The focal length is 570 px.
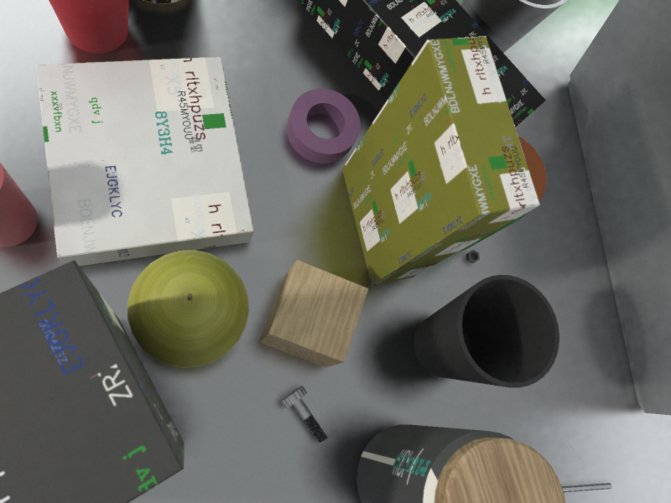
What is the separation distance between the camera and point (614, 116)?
475 millimetres

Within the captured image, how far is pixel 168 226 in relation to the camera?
0.398 metres

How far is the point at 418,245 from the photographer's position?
36.2cm

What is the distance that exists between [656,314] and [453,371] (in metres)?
0.179

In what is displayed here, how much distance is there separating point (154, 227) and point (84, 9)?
15.7 cm

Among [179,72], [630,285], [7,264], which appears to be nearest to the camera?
[7,264]

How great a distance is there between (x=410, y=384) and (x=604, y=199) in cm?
24.5

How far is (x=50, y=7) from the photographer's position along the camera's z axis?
45.0cm

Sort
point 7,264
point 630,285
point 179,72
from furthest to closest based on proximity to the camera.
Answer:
point 630,285
point 179,72
point 7,264

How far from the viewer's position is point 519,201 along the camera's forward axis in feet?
0.970

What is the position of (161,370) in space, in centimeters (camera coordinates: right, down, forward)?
(-12.2, 8.4, 40.1)

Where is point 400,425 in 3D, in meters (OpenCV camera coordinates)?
(0.048, 0.128, 0.420)

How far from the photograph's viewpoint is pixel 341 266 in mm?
455

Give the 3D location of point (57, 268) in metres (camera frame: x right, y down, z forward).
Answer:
(-0.115, 0.007, 0.236)

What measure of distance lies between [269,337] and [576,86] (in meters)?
0.381

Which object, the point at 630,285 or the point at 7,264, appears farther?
the point at 630,285

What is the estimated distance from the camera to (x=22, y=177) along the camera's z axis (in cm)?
41.2

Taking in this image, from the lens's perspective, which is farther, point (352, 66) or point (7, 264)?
point (352, 66)

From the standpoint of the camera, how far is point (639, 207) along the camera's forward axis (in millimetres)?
451

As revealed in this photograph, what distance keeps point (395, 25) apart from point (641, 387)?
0.361 metres

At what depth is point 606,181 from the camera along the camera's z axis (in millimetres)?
501

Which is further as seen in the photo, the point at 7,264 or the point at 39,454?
the point at 7,264

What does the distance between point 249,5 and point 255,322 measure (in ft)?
0.904
